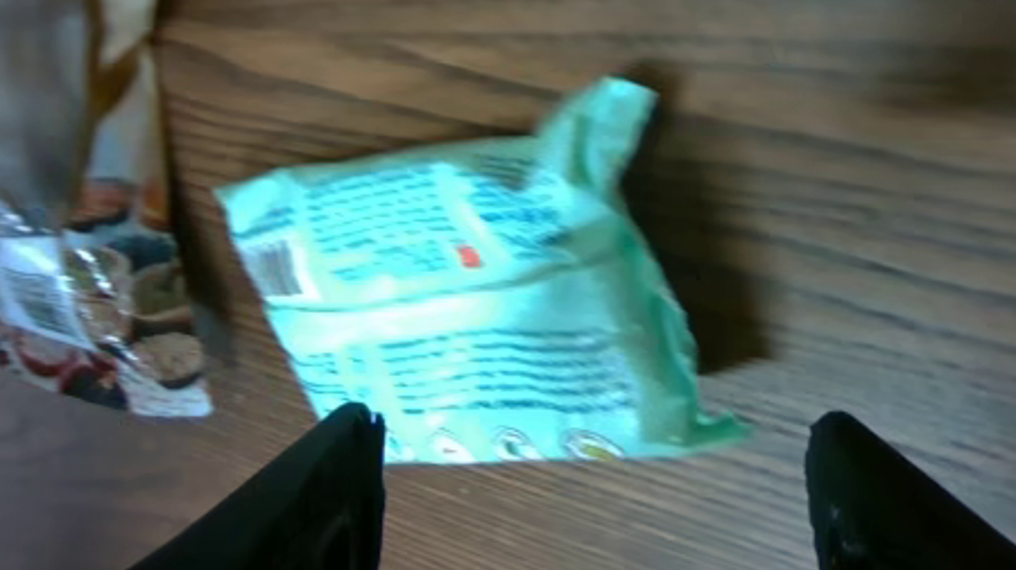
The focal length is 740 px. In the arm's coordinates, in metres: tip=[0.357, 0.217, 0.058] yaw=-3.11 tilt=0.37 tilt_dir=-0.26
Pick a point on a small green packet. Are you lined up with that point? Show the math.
Small green packet: at (476, 313)
Where the gripper would land: (728, 254)
Error right in the picture ≈ -0.045 m
Error up in the picture ≈ -0.010 m
Picture right, in the arm's axes = (cos(yaw), sin(yaw)) = (cos(-3.11), sin(-3.11)) = (-1.000, -0.032)
Picture up, in the arm's axes = (-sin(yaw), cos(yaw)) = (0.032, -1.000)
Move = error right × picture right + error up × picture up = -0.045 × (-1.000, -0.032) + (-0.010) × (0.032, -1.000) = (0.045, 0.011) m
Goal = tip + move = (0.357, 0.217) + (0.045, 0.011) = (0.402, 0.228) m
Length of the move = √(0.045² + 0.011²) = 0.046 m
Lined up (within 0.02 m)? 0.046 ≥ 0.02, so no
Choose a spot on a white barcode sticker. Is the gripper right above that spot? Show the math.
White barcode sticker: at (274, 270)
Where the gripper would land: (728, 254)
Error right in the picture ≈ -0.101 m
Error up in the picture ≈ -0.012 m
Picture right, in the arm's axes = (cos(yaw), sin(yaw)) = (cos(-3.11), sin(-3.11)) = (-1.000, -0.032)
Picture up, in the arm's axes = (-sin(yaw), cos(yaw)) = (0.032, -1.000)
Move = error right × picture right + error up × picture up = -0.101 × (-1.000, -0.032) + (-0.012) × (0.032, -1.000) = (0.101, 0.015) m
Goal = tip + move = (0.357, 0.217) + (0.101, 0.015) = (0.458, 0.232) m
Length of the move = √(0.101² + 0.015²) = 0.102 m
Lined up (within 0.02 m)? 0.102 ≥ 0.02, so no
